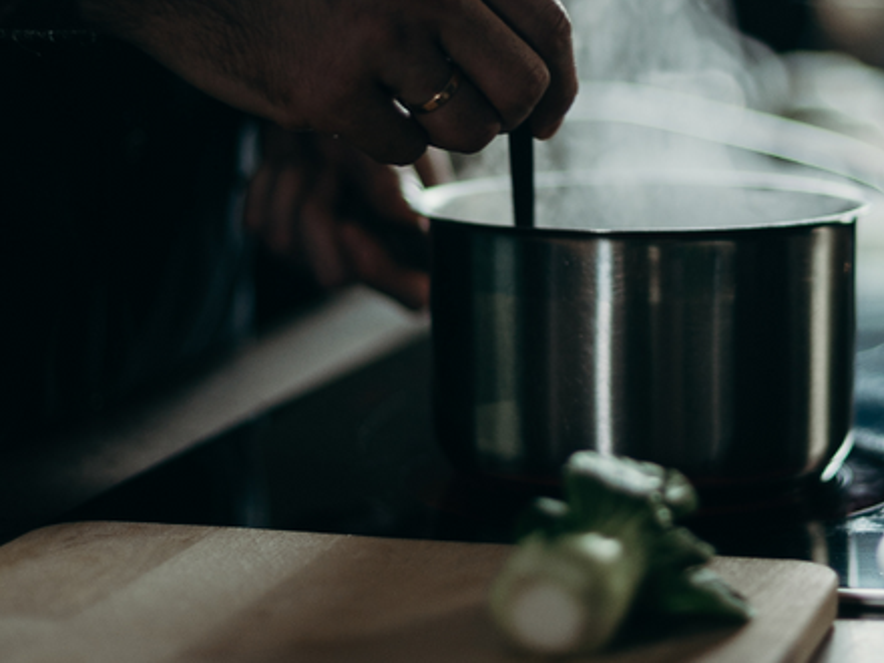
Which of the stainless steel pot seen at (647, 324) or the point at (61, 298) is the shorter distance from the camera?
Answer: stainless steel pot seen at (647, 324)
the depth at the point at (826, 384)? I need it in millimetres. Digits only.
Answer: 758
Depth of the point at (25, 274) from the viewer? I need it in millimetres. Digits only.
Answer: 922
